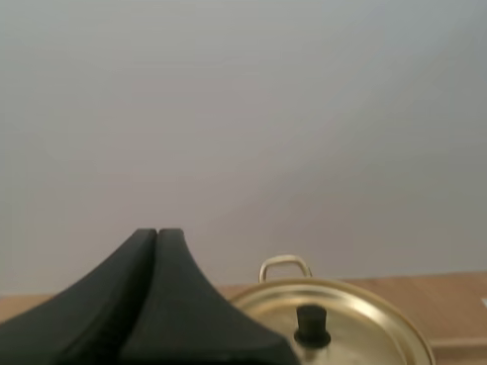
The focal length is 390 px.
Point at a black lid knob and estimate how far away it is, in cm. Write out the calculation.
Position in the image: (312, 336)
Edges: (312, 305), (312, 348)
Span in the image = 348 - 305 = 43 px
Actual span ≈ 3.2 cm
Distance from the camera = focal length * actual span / span in the image = 390 * 3.2 / 43 = 29.0 cm
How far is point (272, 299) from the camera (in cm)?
37.0
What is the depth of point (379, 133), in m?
0.464
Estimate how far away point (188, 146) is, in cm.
47.7
